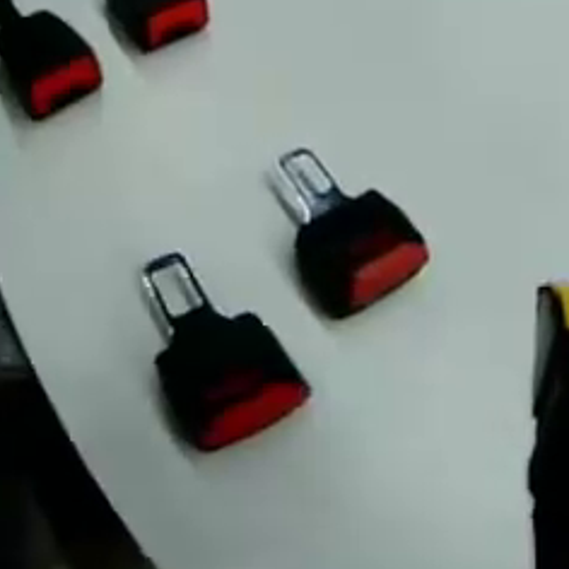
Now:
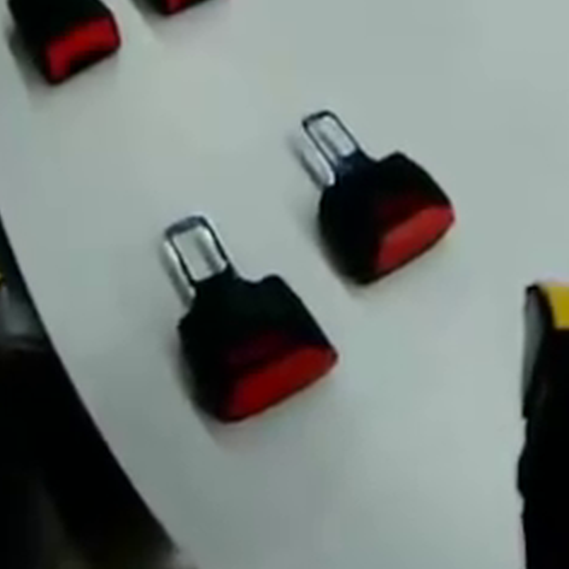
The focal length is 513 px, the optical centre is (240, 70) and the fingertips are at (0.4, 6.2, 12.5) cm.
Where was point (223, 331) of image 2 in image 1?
[200, 365]
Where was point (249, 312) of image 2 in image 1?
[225, 347]
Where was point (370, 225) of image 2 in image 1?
[343, 262]
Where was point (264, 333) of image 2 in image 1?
[239, 368]
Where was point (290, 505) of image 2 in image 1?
[267, 529]
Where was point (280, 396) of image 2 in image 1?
[256, 427]
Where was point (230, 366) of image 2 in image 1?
[208, 399]
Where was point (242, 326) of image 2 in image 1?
[219, 361]
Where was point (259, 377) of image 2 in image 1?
[235, 409]
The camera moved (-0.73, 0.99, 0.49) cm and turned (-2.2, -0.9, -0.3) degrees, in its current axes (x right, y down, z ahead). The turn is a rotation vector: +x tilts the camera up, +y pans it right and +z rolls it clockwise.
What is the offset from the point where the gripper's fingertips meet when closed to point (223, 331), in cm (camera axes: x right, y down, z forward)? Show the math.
In image 1: (200, 365)
Lens distortion: too large to triangulate
Depth by eye ~ 17.5 cm
Right of the camera ~ -0.6 cm
Down from the camera ~ 9.8 cm
Offset = (right, down, depth) - fingertips = (-0.6, 9.8, 17.5) - (0.4, 6.2, 12.5) = (-1.0, 3.6, 5.0) cm
Between the fingers? no
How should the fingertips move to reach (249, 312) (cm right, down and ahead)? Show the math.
In image 1: (225, 347)
Lens distortion: too large to triangulate
Depth by eye ~ 18.0 cm
Right of the camera ~ 0.4 cm
Down from the camera ~ 9.2 cm
Offset = (right, down, depth) - fingertips = (0.4, 9.2, 18.0) - (0.4, 6.2, 12.5) = (0.0, 3.0, 5.5) cm
Between the fingers? no
